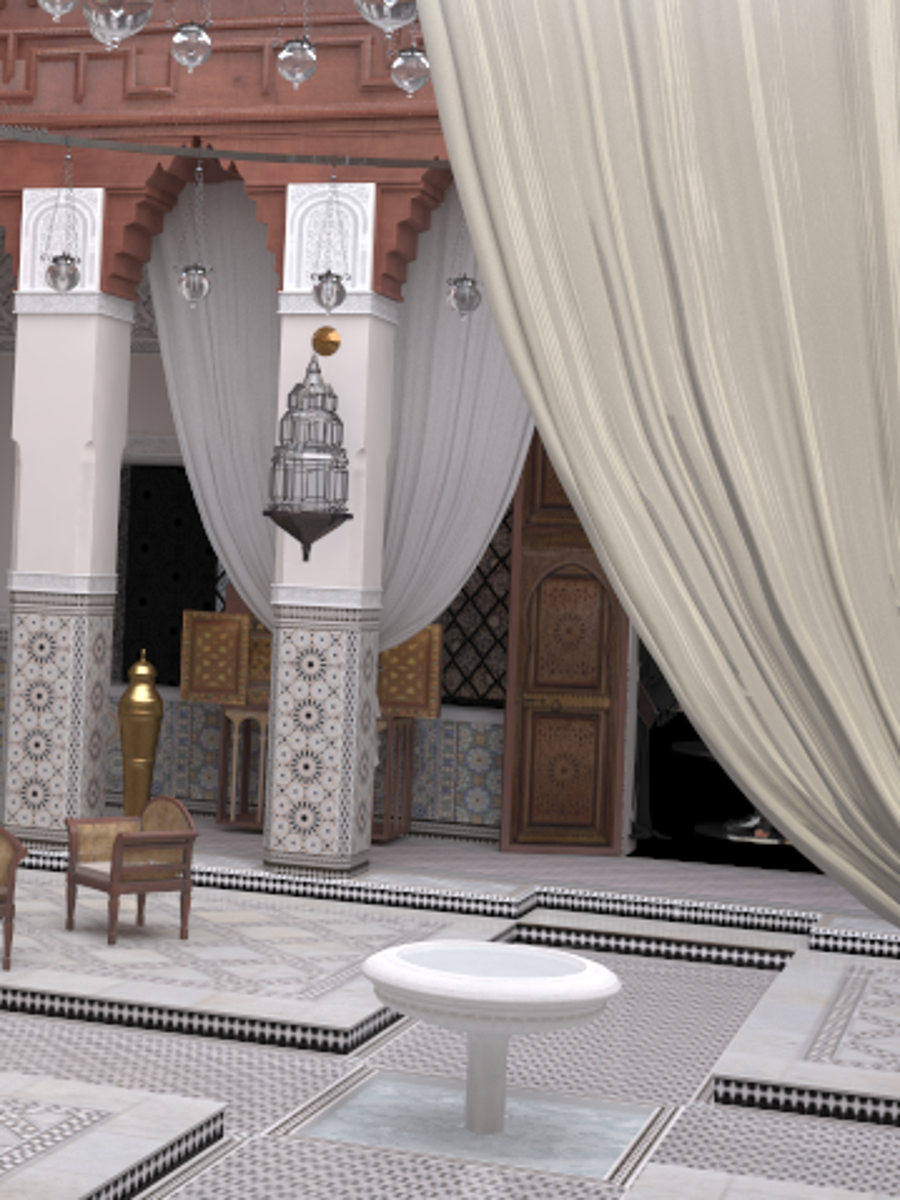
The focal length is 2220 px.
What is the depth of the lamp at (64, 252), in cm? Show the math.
Edges: (63, 152), (63, 294)
Real size ≈ 32.5 cm
Apparent size = 294 - 152 = 142 px
Distance = focal length · real size / apparent size = 2220 · 32.5 / 142 = 508.1 cm
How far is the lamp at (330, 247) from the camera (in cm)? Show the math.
Edges: (332, 165), (344, 300)
Real size ≈ 31.5 cm
Apparent size = √((344 - 332)² + (300 - 165)²) = 136 px
Distance = focal length · real size / apparent size = 2220 · 31.5 / 136 = 514.2 cm
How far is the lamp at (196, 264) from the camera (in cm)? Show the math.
Edges: (195, 165), (194, 306)
Real size ≈ 32.7 cm
Apparent size = √((195 - 194)² + (306 - 165)²) = 141 px
Distance = focal length · real size / apparent size = 2220 · 32.7 / 141 = 514.9 cm
